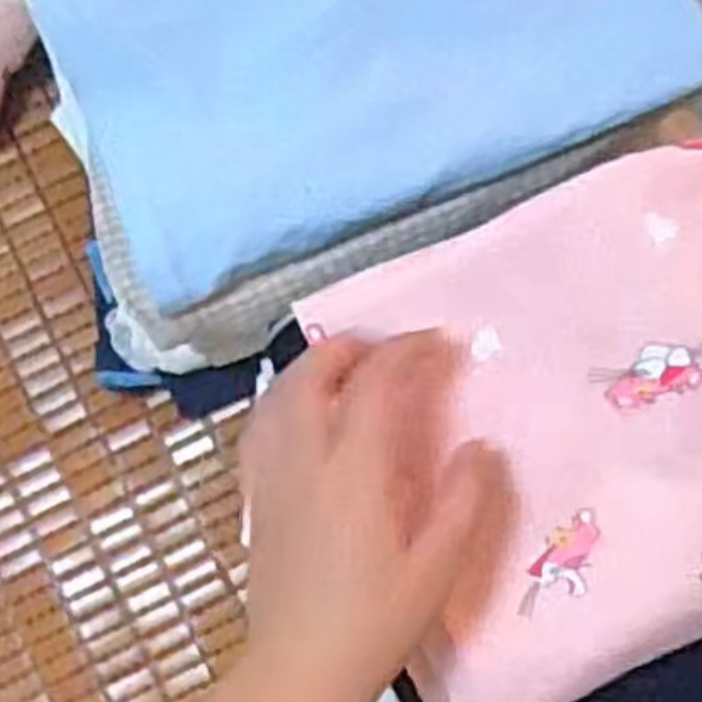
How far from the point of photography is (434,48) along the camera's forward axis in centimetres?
60.2

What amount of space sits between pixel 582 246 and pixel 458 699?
0.188 meters

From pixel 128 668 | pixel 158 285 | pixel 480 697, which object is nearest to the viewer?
pixel 480 697

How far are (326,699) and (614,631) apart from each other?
5.43 inches

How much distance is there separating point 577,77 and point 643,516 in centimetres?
24.7

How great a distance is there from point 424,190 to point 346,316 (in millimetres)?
143

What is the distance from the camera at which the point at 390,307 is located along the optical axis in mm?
450

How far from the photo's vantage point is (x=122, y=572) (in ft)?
2.310

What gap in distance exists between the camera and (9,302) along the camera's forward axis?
29.20 inches

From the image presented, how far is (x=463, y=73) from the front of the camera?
59.6 centimetres

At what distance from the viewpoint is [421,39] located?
23.82 inches

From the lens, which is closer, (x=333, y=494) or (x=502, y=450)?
(x=333, y=494)

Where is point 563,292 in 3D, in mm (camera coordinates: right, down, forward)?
(85, -23, 452)

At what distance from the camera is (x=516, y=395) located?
45.3 centimetres

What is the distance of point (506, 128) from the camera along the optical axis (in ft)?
1.904

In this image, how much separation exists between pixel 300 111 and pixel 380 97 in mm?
43

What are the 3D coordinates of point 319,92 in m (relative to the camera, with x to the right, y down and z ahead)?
(-0.016, -0.133, 0.586)

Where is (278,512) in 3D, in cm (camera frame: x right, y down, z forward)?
(-2.5, 5.6, 38.7)

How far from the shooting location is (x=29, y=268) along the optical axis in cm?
74.3

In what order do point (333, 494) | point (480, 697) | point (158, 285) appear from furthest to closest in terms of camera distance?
point (158, 285) → point (480, 697) → point (333, 494)

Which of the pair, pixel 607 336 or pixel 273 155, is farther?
pixel 273 155

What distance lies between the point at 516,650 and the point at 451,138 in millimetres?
265

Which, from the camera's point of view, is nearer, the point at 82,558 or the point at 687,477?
the point at 687,477
